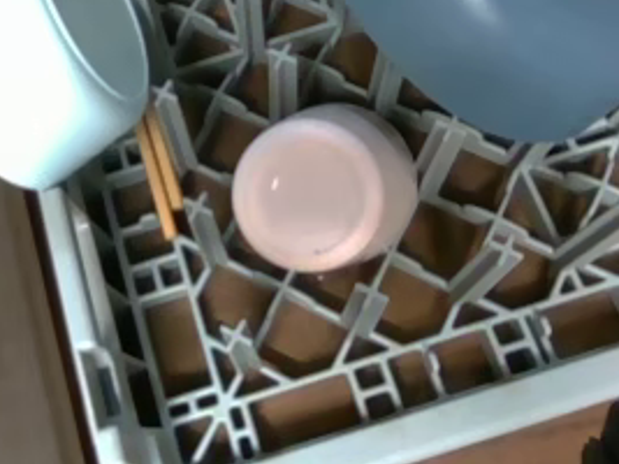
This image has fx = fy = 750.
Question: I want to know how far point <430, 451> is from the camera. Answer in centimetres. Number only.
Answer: 32.1

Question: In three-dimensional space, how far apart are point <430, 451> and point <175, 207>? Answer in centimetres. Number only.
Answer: 15.7

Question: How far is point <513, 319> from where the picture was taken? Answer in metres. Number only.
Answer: 0.362

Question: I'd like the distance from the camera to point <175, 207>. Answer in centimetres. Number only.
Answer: 36.0

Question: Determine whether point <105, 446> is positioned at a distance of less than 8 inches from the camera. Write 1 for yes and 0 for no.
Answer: 0

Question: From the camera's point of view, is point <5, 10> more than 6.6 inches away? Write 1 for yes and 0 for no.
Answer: 1

